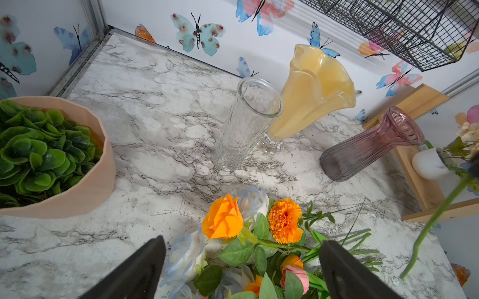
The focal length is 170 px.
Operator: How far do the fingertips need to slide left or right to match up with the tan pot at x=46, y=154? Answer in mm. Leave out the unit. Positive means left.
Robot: 225
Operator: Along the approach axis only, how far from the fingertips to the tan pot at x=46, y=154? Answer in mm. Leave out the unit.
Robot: 109
